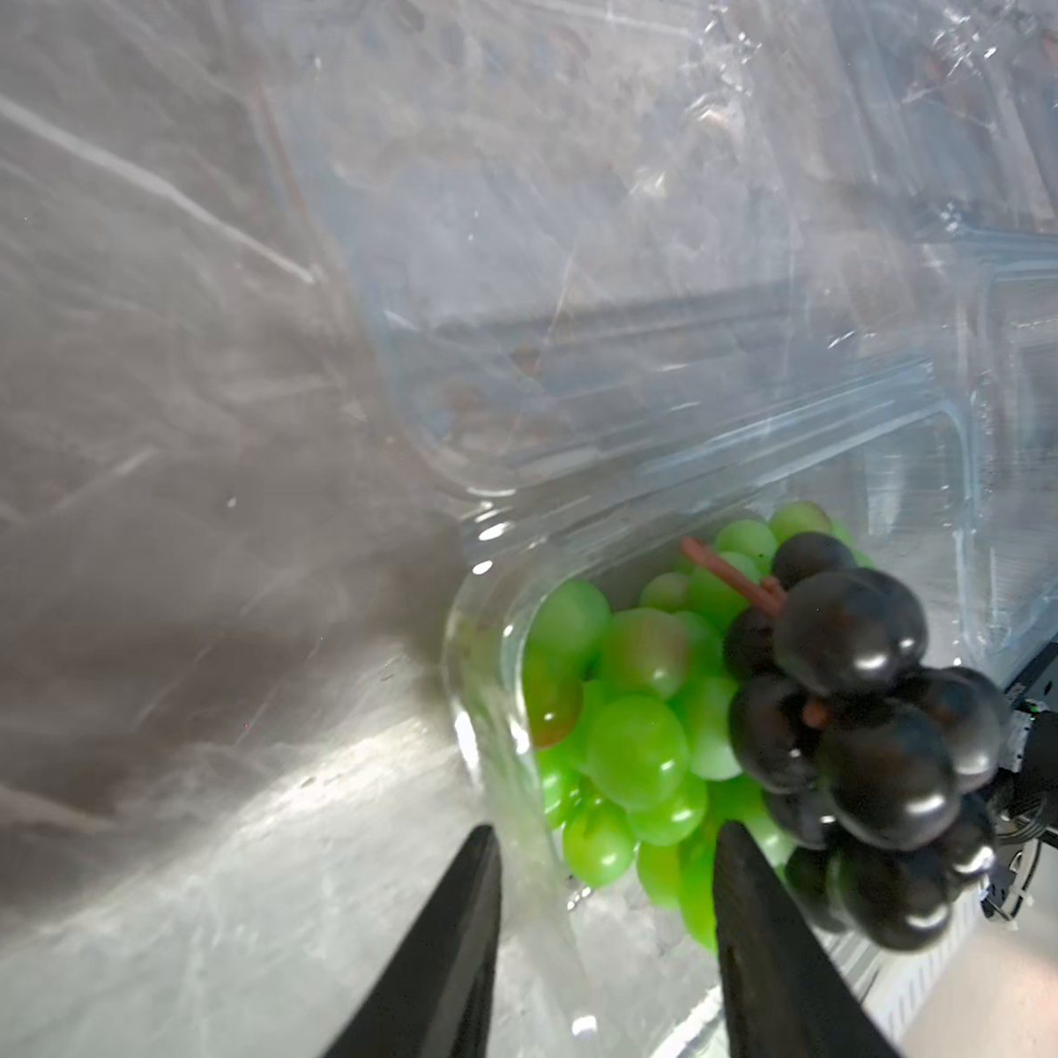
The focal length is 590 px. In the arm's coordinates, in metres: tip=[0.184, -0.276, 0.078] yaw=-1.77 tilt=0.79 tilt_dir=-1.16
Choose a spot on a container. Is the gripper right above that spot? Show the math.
Container: pixel (728, 258)
Going straight down, the gripper lands at: (450, 734)
Error right in the picture ≈ 0.097 m
Error up in the picture ≈ 0.126 m
Picture right, in the arm's axes = (cos(yaw), sin(yaw)) = (cos(-1.77), sin(-1.77)) = (-0.198, -0.980)
Picture up, in the arm's axes = (-sin(yaw), cos(yaw)) = (0.980, -0.198)
Move = error right · picture right + error up · picture up = 0.097 · (-0.198, -0.980) + 0.126 · (0.980, -0.198) = (0.104, -0.120) m
Target = tip + move = (0.184, -0.276) + (0.104, -0.120) = (0.288, -0.396) m
Distance to move = √(0.104² + (-0.120)²) = 0.159 m
Lined up (within 0.02 m)? 0.159 ≥ 0.02, so no
